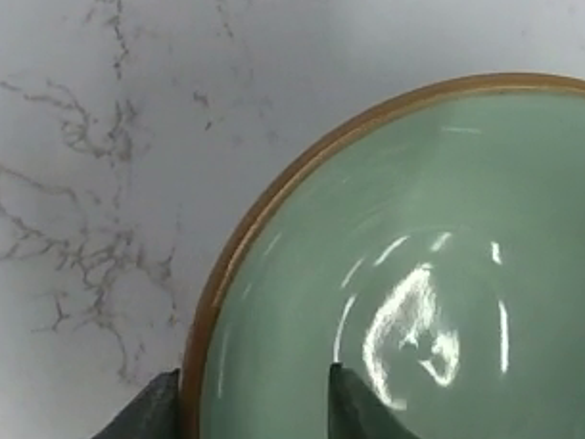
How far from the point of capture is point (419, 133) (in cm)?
13.7

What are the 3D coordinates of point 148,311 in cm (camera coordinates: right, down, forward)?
(-3.6, 2.3, 18.5)

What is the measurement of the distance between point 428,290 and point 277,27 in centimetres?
7.3

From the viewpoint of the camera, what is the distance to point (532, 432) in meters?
0.166

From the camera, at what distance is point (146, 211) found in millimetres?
183

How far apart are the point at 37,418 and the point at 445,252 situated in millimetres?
107

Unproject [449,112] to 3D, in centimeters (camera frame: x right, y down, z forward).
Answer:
(2.7, -1.8, 13.4)

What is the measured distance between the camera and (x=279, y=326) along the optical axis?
14.7 cm

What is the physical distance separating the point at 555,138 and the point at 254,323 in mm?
65

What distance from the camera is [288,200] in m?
0.128

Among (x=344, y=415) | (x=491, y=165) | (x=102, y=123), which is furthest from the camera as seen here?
(x=102, y=123)

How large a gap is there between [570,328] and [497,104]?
0.058 meters

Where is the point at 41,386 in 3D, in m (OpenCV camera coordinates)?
(-0.062, 0.041, 0.181)

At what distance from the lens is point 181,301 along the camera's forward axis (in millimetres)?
186

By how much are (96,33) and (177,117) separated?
0.087 feet

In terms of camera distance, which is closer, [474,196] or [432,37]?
[474,196]

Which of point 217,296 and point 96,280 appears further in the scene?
point 96,280

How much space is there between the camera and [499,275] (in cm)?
16.4

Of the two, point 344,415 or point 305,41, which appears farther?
point 305,41

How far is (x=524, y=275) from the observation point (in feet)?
0.535

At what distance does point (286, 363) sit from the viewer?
150 millimetres

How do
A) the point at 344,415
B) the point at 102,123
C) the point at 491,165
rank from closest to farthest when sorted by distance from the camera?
the point at 344,415
the point at 491,165
the point at 102,123
